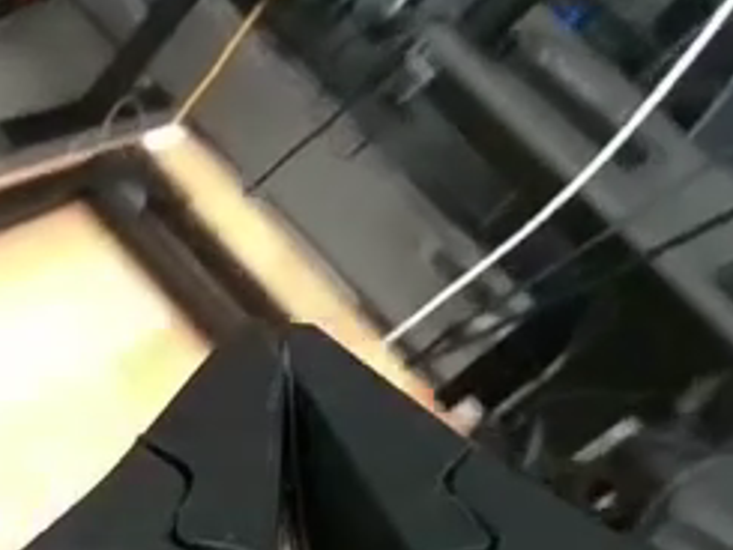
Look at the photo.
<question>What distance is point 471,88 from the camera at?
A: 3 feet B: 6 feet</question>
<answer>A</answer>
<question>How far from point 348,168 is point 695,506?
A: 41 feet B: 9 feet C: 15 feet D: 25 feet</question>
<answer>B</answer>
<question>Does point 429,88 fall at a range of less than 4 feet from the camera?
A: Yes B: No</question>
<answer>A</answer>
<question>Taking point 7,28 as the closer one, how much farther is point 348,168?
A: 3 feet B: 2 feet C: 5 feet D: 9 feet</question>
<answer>A</answer>
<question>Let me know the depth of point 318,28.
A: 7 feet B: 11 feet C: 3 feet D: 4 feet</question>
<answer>B</answer>
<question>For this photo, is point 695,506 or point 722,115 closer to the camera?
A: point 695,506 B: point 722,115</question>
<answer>A</answer>
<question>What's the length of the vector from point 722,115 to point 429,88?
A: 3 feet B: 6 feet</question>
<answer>B</answer>
